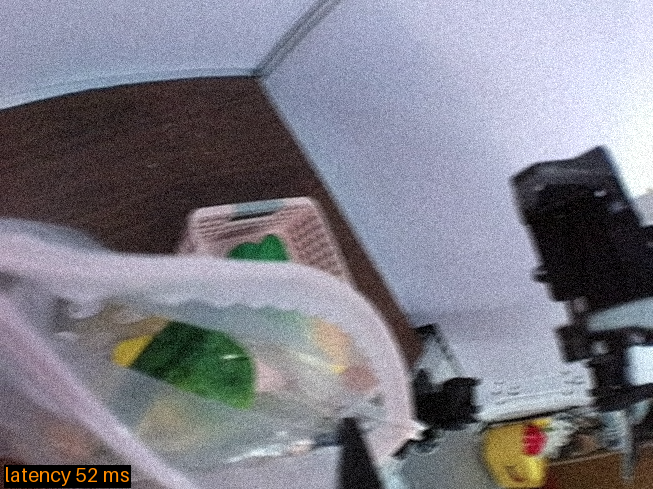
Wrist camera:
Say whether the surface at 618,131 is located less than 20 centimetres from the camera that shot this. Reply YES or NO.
NO.
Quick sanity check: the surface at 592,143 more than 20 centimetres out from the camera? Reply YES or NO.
YES.
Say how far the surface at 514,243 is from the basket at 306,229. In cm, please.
39.2
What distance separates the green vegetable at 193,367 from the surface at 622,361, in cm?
54.5
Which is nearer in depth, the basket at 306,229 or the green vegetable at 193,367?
green vegetable
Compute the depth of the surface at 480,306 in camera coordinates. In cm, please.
67.7
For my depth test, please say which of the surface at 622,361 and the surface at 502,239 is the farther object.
surface at 502,239
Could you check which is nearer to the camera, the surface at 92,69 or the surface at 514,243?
surface at 92,69
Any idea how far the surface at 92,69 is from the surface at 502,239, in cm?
76.5
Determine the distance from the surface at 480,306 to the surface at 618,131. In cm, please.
44.4
